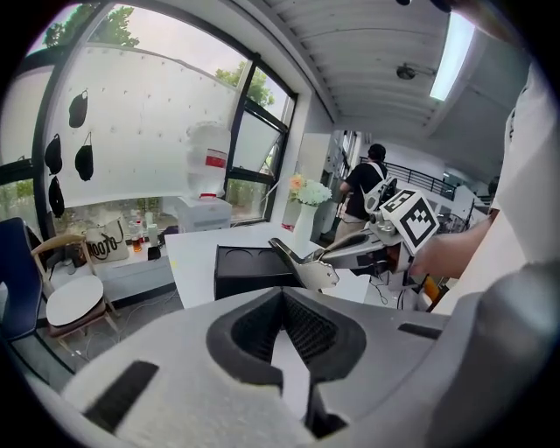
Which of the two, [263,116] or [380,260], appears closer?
[380,260]

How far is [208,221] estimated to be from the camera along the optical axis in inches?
30.82

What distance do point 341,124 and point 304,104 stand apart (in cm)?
132.4

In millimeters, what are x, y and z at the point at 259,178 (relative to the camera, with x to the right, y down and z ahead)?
(-294, -636, 1819)

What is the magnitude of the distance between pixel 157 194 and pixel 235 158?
3.069 feet

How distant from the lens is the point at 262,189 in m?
2.11

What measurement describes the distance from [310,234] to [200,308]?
622mm

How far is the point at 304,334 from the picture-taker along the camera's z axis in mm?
72

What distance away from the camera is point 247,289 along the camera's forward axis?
32.5 centimetres

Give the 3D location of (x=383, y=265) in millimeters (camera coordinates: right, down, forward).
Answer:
(172, 72, 181)

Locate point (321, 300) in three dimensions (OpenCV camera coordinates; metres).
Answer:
(0.030, 0.056, 0.084)

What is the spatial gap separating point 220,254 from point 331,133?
331.7cm

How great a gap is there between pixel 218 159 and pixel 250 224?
1.36m

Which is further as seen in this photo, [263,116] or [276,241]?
[263,116]

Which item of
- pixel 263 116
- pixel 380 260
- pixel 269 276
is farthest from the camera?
pixel 263 116

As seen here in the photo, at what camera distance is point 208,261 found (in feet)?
1.40

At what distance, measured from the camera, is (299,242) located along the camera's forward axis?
63.9 centimetres

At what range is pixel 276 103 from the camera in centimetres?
159.5

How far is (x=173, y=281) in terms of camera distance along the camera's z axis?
93.1cm

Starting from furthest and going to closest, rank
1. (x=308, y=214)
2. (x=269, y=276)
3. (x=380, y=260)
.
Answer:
(x=308, y=214) → (x=269, y=276) → (x=380, y=260)

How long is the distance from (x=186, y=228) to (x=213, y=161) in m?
0.45

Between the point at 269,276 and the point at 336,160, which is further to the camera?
the point at 336,160

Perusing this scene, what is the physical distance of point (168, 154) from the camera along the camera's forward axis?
873 mm
